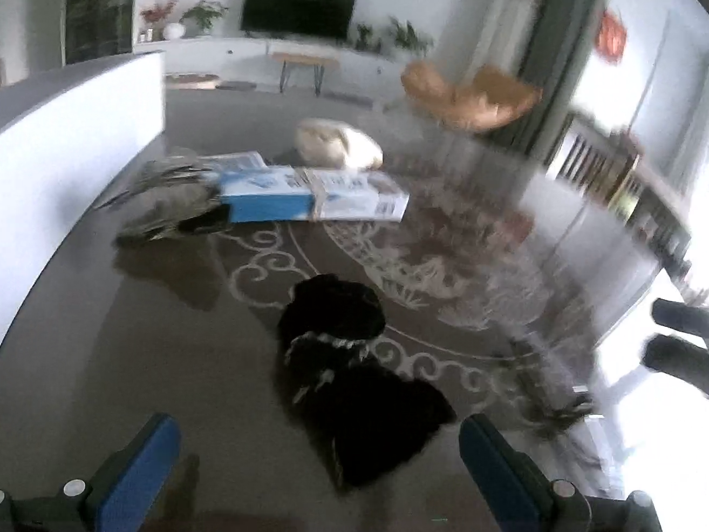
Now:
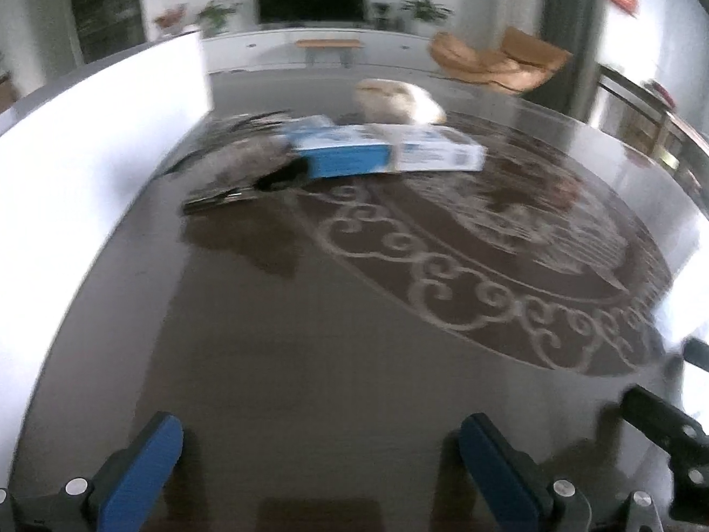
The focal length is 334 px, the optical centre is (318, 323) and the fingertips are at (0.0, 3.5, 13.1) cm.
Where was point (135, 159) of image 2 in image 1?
[78, 184]
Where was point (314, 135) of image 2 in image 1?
[242, 179]
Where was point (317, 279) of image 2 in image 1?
[224, 324]
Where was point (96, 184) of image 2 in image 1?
[38, 211]
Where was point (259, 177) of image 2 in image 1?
[182, 221]
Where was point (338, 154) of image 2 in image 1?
[259, 202]
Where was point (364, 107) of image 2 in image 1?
[303, 147]
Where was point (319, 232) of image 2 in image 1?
[231, 278]
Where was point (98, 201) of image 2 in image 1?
[39, 227]
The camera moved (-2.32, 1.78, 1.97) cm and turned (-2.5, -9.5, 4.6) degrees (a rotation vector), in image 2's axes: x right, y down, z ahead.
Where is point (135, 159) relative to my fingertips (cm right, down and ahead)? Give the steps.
Same point in image 1: (78, 184)
Lens distortion: too large to triangulate
Estimated depth ≈ 19.9 cm
Right of the camera ≈ -13.5 cm
Down from the camera ≈ -12.1 cm
Offset = (right, down, depth) - fingertips = (-13.5, -12.1, 19.9) - (0.0, 3.5, 13.1) = (-13.5, -15.6, 6.8) cm
Would the fingertips close on that exact spot? no
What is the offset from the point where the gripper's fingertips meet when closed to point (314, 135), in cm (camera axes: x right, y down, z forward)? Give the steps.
Same point in image 1: (242, 179)
Lens distortion: too large to triangulate
Estimated depth ≈ 20.0 cm
Right of the camera ≈ -0.2 cm
Down from the camera ≈ -12.7 cm
Offset = (right, down, depth) - fingertips = (-0.2, -12.7, 20.0) - (0.0, 3.5, 13.1) = (-0.2, -16.2, 6.9) cm
Would the fingertips close on that exact spot? no
